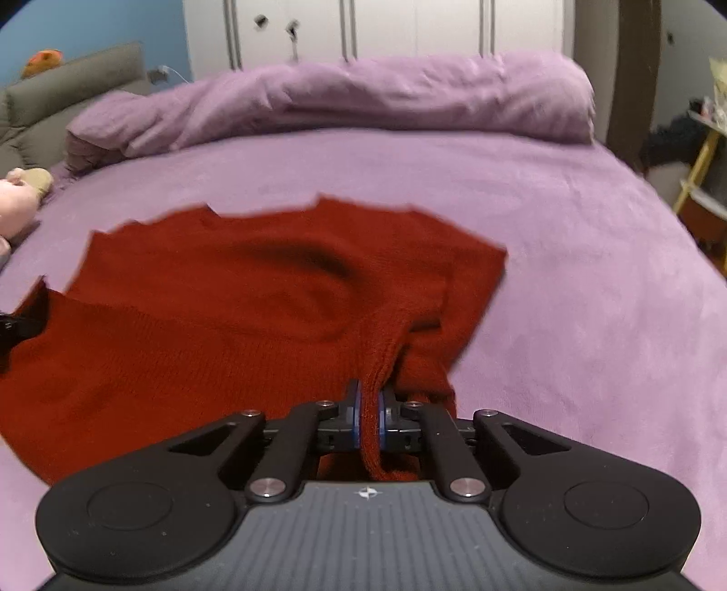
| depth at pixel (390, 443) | 9.4cm |
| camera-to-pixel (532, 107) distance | 55.3cm |
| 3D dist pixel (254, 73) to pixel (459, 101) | 51.6cm |
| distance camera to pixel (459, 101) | 59.1cm |
